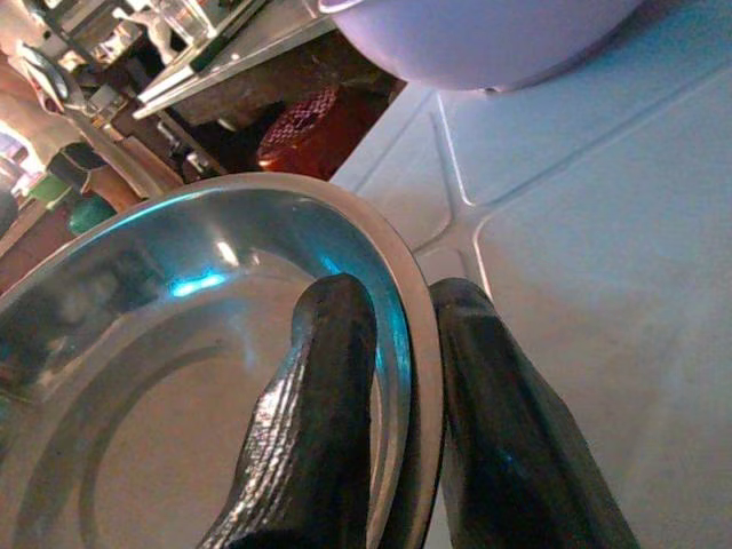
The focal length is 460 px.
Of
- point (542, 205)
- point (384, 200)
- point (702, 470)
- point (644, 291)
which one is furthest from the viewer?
point (384, 200)

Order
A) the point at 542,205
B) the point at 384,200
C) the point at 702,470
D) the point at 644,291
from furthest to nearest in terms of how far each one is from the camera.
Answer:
the point at 384,200, the point at 542,205, the point at 644,291, the point at 702,470

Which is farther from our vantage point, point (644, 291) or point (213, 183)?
point (213, 183)

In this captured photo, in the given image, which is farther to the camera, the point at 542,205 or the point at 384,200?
the point at 384,200

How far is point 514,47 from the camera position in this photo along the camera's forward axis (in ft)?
0.466

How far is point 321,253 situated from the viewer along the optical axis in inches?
5.50

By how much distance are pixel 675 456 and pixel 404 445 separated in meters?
0.047

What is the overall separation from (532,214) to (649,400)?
0.197 ft

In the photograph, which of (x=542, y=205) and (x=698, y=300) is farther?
(x=542, y=205)

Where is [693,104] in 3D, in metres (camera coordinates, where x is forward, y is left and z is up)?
(0.120, -0.086, 0.042)

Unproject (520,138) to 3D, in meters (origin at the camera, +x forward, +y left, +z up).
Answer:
(0.153, -0.052, 0.042)

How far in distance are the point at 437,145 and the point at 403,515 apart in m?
0.142

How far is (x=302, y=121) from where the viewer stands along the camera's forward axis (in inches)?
42.44

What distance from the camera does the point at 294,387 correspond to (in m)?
0.065

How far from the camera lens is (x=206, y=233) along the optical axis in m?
0.158

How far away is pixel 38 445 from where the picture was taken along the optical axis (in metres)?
0.150

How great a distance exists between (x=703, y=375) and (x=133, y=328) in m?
0.170

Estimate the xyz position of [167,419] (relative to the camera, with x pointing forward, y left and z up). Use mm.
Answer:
(151, 64, -50)

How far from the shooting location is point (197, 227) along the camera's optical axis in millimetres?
157

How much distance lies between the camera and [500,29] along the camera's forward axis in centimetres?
13.6

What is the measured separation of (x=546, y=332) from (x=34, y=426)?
0.163 metres

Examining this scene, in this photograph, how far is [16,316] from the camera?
160 millimetres

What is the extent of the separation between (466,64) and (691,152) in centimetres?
7.2
